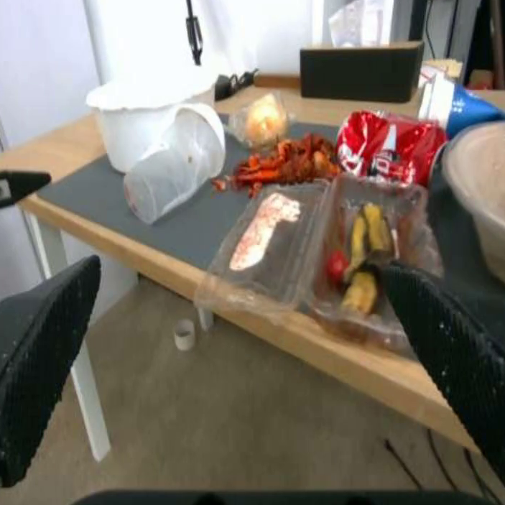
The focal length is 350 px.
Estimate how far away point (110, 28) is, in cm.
129.5
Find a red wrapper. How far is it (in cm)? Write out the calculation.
Position in the image: (386, 147)
Opposite edges: (338, 137), (435, 157)
Apparent size = √((435 - 338)² + (157 - 137)²) = 99 px
True size ≈ 12.4 cm
Depth = focal length · true size / apparent size = 350 · 12.4 / 99 = 43.8 cm
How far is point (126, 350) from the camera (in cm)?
146.2
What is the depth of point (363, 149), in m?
0.46
